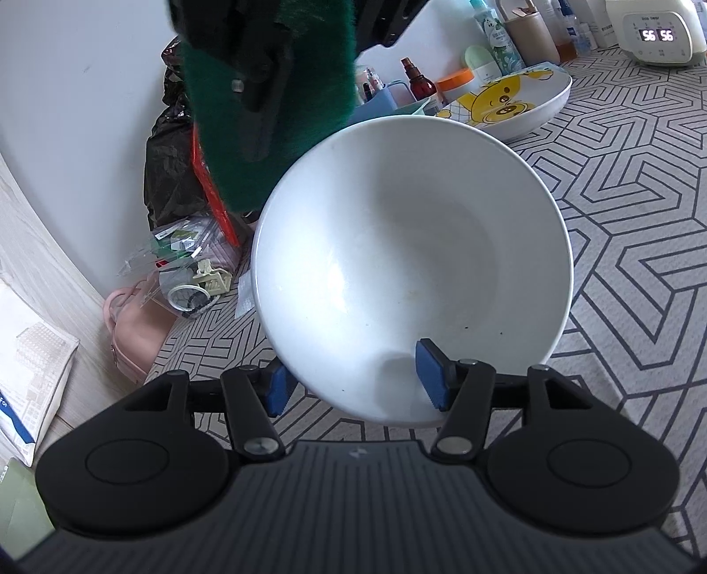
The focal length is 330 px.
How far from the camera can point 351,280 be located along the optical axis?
15.9 centimetres

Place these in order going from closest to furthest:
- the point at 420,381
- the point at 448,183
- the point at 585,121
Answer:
1. the point at 420,381
2. the point at 448,183
3. the point at 585,121

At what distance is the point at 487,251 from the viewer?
0.154 m

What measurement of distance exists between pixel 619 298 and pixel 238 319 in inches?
14.33

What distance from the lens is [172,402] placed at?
0.073 meters

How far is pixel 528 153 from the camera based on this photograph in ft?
0.910

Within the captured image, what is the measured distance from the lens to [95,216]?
623 millimetres

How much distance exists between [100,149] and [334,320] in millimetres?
753

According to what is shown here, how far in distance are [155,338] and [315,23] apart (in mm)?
581

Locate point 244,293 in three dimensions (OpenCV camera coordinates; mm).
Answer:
(-143, 27, 403)

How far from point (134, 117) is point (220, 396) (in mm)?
698

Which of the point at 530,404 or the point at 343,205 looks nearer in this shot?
the point at 530,404

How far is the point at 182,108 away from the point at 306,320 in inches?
18.10

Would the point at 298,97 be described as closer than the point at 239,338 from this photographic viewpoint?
Yes

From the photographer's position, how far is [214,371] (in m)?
0.308

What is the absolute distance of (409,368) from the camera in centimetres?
14.1

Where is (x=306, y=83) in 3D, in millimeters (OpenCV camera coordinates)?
(-18, -68, 103)

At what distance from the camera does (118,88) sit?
0.475 m

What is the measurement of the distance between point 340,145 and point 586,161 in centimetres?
21.6

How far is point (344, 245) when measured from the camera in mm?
160

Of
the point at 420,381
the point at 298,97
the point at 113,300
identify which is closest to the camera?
the point at 298,97

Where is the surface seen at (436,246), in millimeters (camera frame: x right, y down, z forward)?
(40, -13, 163)

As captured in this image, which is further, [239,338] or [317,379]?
[239,338]
